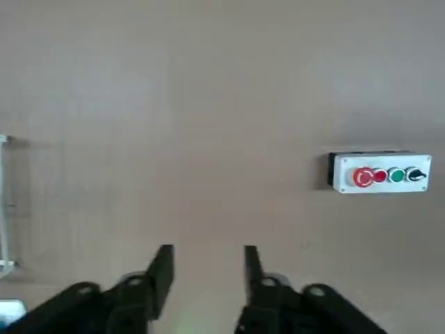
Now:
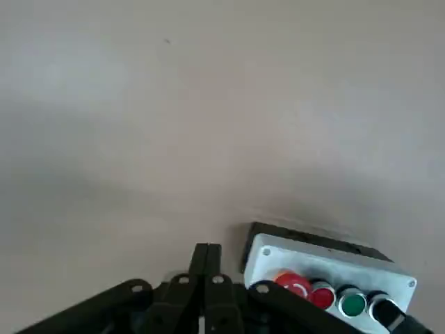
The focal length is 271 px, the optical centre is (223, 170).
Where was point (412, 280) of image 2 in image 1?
[428, 157]
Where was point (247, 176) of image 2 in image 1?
[321, 127]
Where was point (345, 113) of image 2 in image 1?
[369, 76]
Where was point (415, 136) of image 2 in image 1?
[415, 77]
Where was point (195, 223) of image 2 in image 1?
[297, 161]
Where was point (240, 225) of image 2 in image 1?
[322, 155]
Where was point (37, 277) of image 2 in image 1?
[220, 212]
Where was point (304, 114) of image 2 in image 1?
[345, 84]
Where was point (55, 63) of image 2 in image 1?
[207, 95]
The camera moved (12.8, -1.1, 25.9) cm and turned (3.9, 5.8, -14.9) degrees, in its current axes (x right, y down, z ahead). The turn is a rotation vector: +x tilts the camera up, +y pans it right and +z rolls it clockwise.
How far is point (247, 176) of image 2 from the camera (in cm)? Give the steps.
Same point in image 1: (321, 127)
Lens distortion: small
Corrected for the turn = (321, 127) rotated by (-3.9, -5.8, 14.9) degrees = (296, 169)
Disparity in x = 296 - 247 = 49 px
Pixels from centre = 296 - 223 = 73 px
Depth = (focal length * move right - pixels from centre * move ahead) / disparity = (271 * 12.8 - 73 * 25.9) / 49 = (3468.8 - 1890.7) / 49 = 1578.1 / 49 = 32.2 cm
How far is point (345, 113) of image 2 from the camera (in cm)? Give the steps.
Same point in image 1: (369, 76)
Lens distortion: small
Corrected for the turn = (369, 76) rotated by (-3.9, -5.8, 14.9) degrees = (349, 134)
Disparity in y = 134 - 113 = 21 px
Pixels from centre = 134 - 170 = -36 px
Depth = (focal length * move down - pixels from centre * move ahead) / disparity = (271 * (-1.1) - (-36) * 25.9) / 21 = (-298.1 - (-932.4)) / 21 = 634.3 / 21 = 30.2 cm
